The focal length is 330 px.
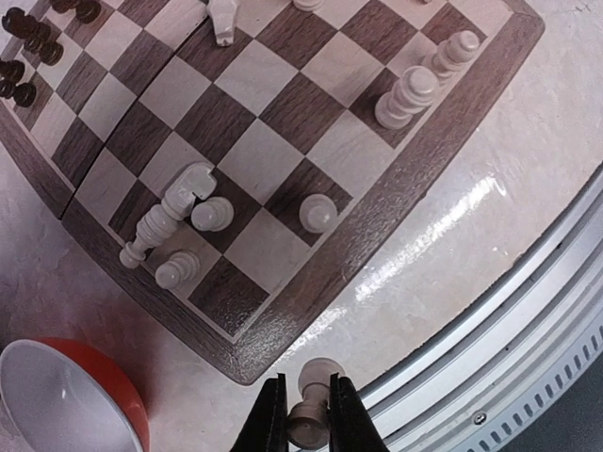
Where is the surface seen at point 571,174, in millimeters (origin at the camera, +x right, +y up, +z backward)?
(185, 36, -175)

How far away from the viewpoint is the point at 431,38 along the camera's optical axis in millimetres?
146

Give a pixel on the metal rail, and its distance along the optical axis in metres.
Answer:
[528,320], 0.183 metres

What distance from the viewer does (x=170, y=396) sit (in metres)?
0.193

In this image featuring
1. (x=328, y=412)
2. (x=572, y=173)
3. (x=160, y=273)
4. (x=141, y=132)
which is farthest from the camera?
(x=572, y=173)

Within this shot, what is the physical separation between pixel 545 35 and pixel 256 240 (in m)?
0.244

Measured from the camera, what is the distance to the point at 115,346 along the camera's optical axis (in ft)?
0.625

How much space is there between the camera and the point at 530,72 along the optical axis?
0.170m

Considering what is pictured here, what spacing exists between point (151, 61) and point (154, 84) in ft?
0.047

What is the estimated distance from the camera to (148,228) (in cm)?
14.2

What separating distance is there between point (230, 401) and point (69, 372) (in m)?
0.118

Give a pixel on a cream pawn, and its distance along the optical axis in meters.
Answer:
[317, 384], 0.096 meters

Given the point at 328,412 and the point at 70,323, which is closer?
the point at 328,412

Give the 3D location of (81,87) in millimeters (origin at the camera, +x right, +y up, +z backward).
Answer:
(-127, 80, -151)

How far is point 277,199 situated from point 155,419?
18.2cm

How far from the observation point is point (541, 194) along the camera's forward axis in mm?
177

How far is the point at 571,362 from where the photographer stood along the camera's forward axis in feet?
0.601

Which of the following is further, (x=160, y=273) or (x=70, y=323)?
(x=70, y=323)

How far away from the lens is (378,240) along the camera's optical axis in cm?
15.7
